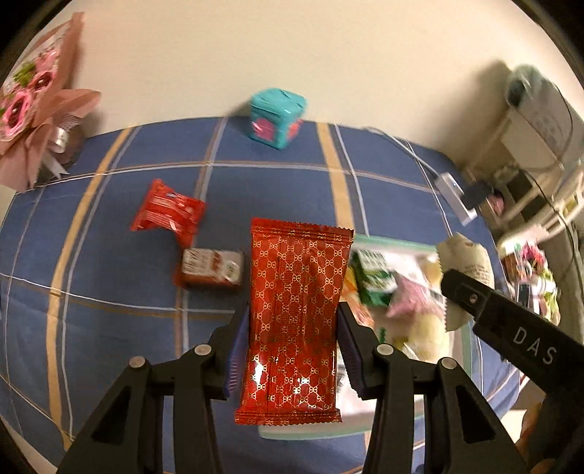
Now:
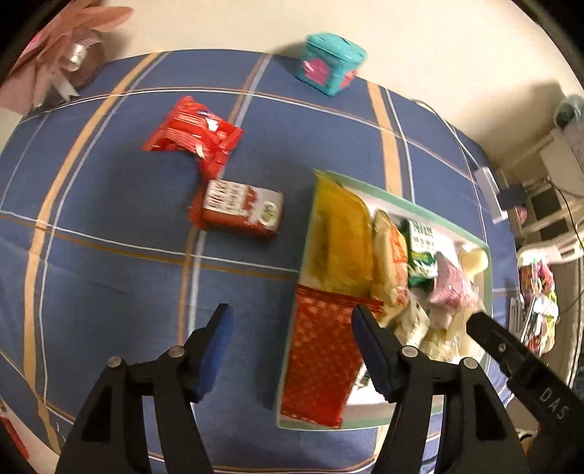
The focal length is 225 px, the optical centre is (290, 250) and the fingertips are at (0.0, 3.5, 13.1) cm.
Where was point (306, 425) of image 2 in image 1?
[293, 432]
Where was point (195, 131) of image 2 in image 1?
[167, 211]
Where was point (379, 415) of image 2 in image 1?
[362, 423]
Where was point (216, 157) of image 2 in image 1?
[188, 229]
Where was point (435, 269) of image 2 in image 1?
[393, 282]
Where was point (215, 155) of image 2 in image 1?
[186, 227]
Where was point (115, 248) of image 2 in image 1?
[120, 308]
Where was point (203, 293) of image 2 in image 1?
[192, 338]
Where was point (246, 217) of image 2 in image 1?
[214, 276]
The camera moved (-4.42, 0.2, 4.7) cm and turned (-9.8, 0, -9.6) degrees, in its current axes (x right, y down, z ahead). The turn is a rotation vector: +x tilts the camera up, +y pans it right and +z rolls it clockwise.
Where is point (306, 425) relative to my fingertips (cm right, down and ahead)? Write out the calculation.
Same point in image 1: (293, 432)
Lens distortion: too large to triangulate
Depth ≈ 14.5 cm
Right of the camera ≈ 1.3 cm
Down from the camera ≈ 14.6 cm
From the fingertips = (right, down, depth) − fingertips = (1.3, 14.6, 14.5) − (0.0, 3.5, 13.1) = (1.3, 11.1, 1.4) cm
Between the fingers? no
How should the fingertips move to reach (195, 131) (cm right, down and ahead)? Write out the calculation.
Same point in image 1: (167, 211)
Lens distortion: too large to triangulate
Depth ≈ 17.0 cm
Right of the camera ≈ -8.6 cm
Down from the camera ≈ -10.8 cm
From the fingertips = (right, down, depth) − fingertips = (-8.6, -10.8, 17.0) − (0.0, 3.5, 13.1) = (-8.6, -14.3, 3.9) cm
Between the fingers? no
